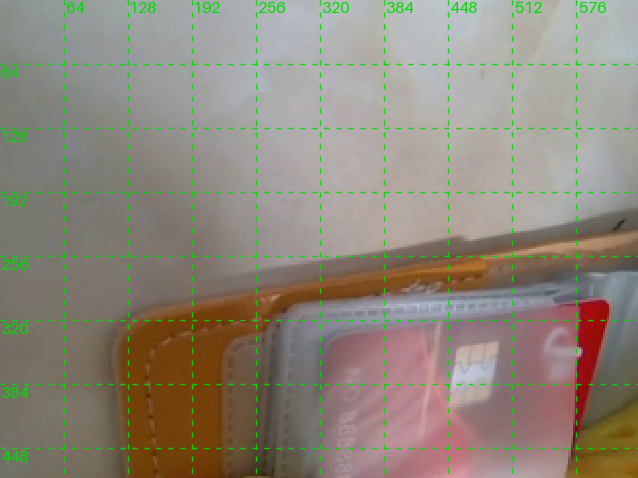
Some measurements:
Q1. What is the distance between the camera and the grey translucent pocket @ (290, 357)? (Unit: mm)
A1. Approximately 82 millimetres.

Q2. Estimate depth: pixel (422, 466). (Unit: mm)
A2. Approximately 97 millimetres.

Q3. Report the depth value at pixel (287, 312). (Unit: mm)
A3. Approximately 82 millimetres.

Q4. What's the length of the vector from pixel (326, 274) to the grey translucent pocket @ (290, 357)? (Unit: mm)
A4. Approximately 14 millimetres.

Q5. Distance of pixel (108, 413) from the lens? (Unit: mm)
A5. Approximately 78 millimetres.

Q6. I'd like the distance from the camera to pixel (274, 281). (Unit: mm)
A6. Approximately 85 millimetres.

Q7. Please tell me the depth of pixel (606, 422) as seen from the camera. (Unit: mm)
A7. Approximately 121 millimetres.

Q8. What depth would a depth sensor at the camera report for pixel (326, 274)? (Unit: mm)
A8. Approximately 89 millimetres.

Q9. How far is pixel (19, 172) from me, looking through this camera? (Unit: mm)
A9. Approximately 65 millimetres.

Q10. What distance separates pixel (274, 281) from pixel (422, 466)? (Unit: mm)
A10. Approximately 40 millimetres.

